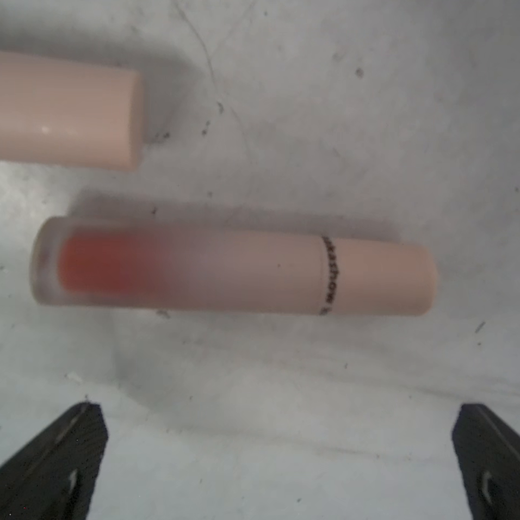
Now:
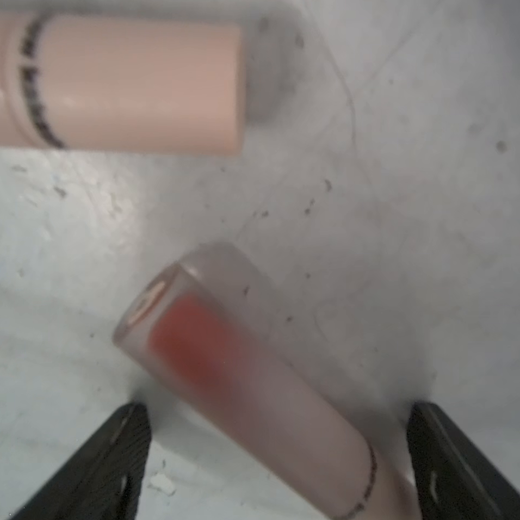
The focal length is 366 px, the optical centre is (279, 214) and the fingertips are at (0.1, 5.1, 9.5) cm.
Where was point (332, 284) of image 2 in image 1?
[232, 200]
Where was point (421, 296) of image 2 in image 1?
[309, 207]
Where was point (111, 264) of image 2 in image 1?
[17, 190]
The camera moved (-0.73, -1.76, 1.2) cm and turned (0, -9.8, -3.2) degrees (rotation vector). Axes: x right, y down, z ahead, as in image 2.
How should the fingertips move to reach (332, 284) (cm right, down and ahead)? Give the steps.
Same point in image 1: (232, 200)
Lens distortion: small, but non-square pixels can throw off triangulation
Depth ≈ 8.0 cm
Right of the camera = (x − centre x) × depth ÷ focal length = (332 − 279) × 8.0 ÷ 366 = 1.2 cm
Down from the camera = (y − centre y) × depth ÷ focal length = (284 − 214) × 8.0 ÷ 366 = 1.5 cm
From the fingertips = (right, down, depth) − fingertips = (1.2, 1.5, 8.0) − (0.1, 5.1, 9.5) = (1.1, -3.6, -1.5) cm
Between the fingers? no
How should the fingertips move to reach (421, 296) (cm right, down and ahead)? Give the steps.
Same point in image 1: (309, 207)
Lens distortion: small, but non-square pixels can throw off triangulation
Depth ≈ 8.2 cm
Right of the camera = (x − centre x) × depth ÷ focal length = (421 − 279) × 8.2 ÷ 366 = 3.2 cm
Down from the camera = (y − centre y) × depth ÷ focal length = (296 − 214) × 8.2 ÷ 366 = 1.8 cm
From the fingertips = (right, down, depth) − fingertips = (3.2, 1.8, 8.2) − (0.1, 5.1, 9.5) = (3.1, -3.3, -1.3) cm
Between the fingers? no
